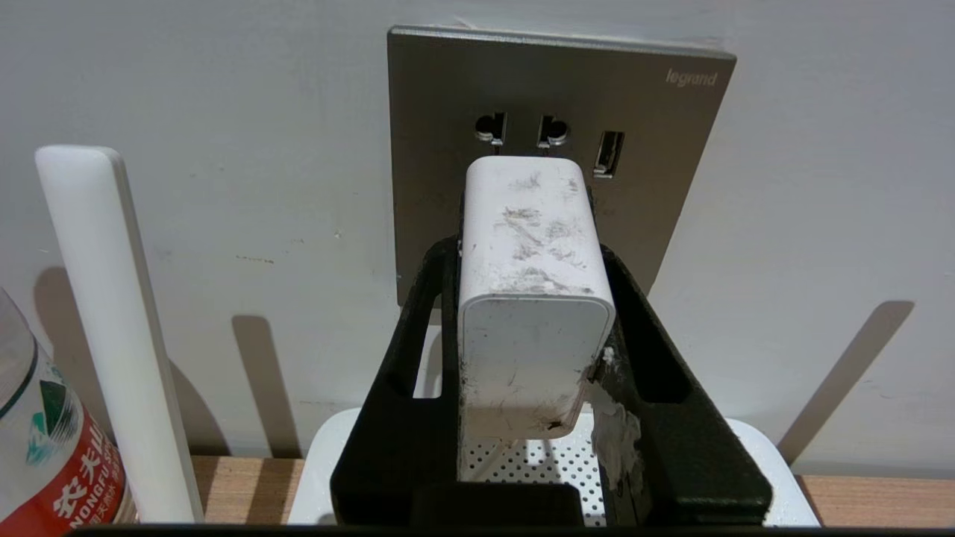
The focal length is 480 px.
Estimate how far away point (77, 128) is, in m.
0.136
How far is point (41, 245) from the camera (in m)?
0.159
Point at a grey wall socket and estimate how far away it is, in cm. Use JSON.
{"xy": [433, 150], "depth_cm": 13.1}
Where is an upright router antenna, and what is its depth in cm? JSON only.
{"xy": [113, 336], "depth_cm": 10.0}
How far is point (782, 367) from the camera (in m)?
0.196
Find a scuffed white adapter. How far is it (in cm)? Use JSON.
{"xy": [530, 298], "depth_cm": 8.8}
